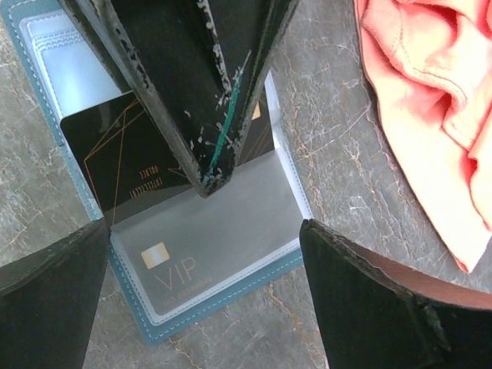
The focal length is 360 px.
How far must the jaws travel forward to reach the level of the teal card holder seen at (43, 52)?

49 mm or so.

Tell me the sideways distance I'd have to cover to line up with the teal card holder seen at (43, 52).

It comes to 63 mm to the left.

